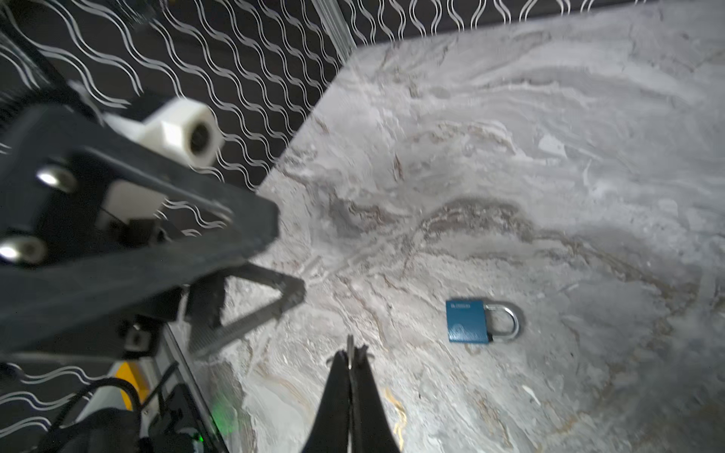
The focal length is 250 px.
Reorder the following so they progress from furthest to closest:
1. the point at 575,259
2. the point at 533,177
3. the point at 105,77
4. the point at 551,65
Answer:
the point at 105,77
the point at 551,65
the point at 533,177
the point at 575,259

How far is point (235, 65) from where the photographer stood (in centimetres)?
51.0

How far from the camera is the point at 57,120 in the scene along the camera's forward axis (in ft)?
0.26

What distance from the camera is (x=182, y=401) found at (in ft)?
1.17

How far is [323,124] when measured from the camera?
54.2 cm

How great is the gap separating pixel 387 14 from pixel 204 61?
39.7cm

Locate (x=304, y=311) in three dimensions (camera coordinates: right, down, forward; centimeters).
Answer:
(-6.3, 11.7, 34.8)

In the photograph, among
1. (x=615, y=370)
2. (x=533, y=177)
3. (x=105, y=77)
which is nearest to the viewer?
(x=615, y=370)

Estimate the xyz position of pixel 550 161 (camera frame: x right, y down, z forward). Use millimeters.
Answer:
(228, -63, 287)

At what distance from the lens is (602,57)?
0.32 metres

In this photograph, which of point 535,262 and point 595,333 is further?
point 535,262

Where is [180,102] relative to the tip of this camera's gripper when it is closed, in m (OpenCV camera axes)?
(-0.106, -0.120, 0.066)

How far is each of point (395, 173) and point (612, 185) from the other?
0.24 meters

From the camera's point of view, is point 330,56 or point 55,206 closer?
point 55,206

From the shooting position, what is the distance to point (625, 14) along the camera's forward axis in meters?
0.33

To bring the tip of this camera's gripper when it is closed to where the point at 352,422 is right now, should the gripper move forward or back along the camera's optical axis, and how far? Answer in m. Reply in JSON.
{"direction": "back", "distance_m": 0.030}

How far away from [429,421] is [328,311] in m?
0.15

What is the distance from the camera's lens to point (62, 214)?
0.253 feet

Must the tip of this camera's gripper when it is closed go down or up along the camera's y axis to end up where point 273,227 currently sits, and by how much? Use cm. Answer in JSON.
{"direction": "up", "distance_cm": 4.8}

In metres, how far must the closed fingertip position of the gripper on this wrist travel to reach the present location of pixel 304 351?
0.26

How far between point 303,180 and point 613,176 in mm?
422

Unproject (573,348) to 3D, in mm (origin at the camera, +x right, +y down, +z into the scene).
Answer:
(186, 100, 210)

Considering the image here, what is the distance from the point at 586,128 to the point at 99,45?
2.144 ft

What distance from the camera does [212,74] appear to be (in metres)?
0.48

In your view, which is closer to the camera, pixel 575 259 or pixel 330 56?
pixel 575 259

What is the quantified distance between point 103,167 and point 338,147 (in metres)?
0.42

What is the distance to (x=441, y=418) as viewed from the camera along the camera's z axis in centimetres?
22.9
